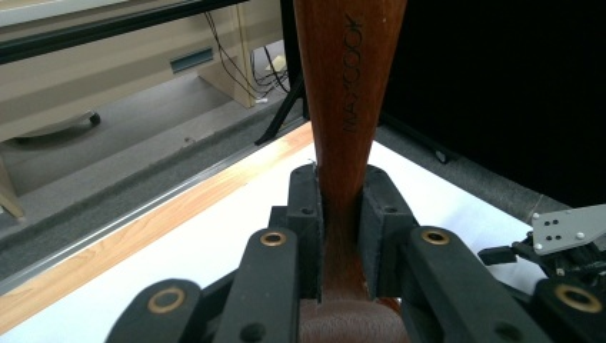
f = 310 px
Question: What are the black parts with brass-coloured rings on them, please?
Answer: The gripper's fingers and linkages

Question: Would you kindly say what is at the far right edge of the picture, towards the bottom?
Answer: A grey metal plate with holes, attached to a black mechanism

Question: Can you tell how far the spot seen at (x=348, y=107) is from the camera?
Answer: 7 centimeters

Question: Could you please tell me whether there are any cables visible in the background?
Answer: Yes, some dark cables hang down and gather near the floor in the background.

